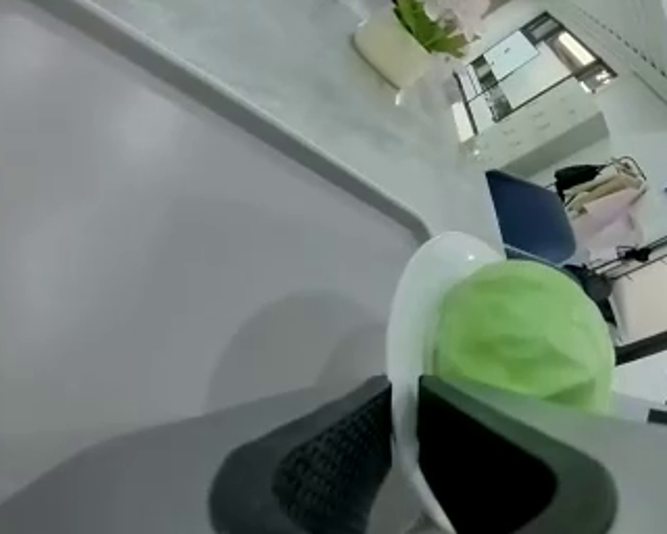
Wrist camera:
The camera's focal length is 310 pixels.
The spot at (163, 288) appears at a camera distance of 5.9 in.
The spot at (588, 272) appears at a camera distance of 89.9 in.
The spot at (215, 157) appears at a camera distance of 7.6 in.
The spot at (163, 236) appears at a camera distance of 6.2 in.
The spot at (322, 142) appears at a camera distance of 11.1 in.
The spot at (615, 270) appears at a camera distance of 87.3 in.
